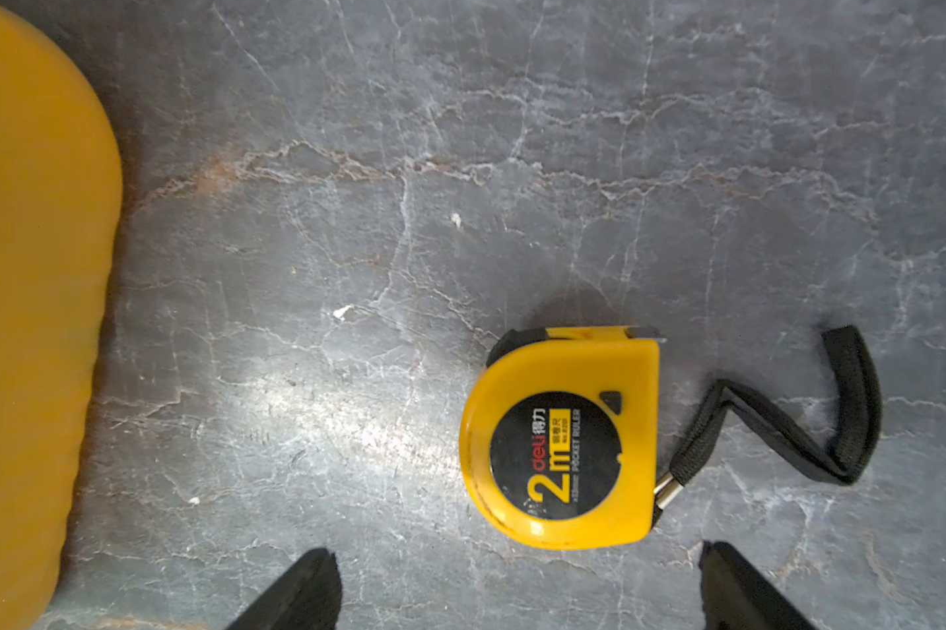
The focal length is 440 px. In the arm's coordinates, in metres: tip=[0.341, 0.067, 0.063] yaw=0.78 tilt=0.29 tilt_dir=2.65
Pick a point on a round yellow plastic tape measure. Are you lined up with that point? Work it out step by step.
Round yellow plastic tape measure: at (556, 444)
Going straight down, the gripper lands at: (527, 507)
Error right in the image ≈ 0.008 m
Error up in the image ≈ 0.018 m
Image right, in the arm's axes = (cos(yaw), sin(yaw)) = (cos(0.78), sin(0.78)) = (0.711, 0.703)
Image up, in the arm's axes = (-sin(yaw), cos(yaw)) = (-0.703, 0.711)
Move = error right × image right + error up × image up = 0.008 × (0.711, 0.703) + 0.018 × (-0.703, 0.711) = (-0.007, 0.018) m
Goal = tip + move = (0.341, 0.067) + (-0.007, 0.018) = (0.334, 0.085) m
Distance to move = √((-0.007)² + 0.018²) = 0.019 m
Lined up (within 0.02 m)? 0.019 < 0.02, so yes
